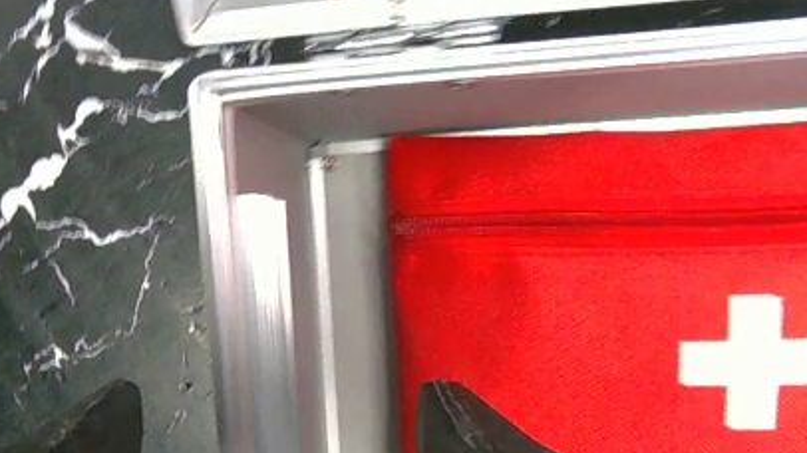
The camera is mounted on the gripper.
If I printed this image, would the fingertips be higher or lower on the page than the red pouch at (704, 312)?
Lower
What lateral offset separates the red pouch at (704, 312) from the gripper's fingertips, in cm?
11.5 cm right
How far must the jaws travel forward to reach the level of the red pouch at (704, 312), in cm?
About 5.0 cm
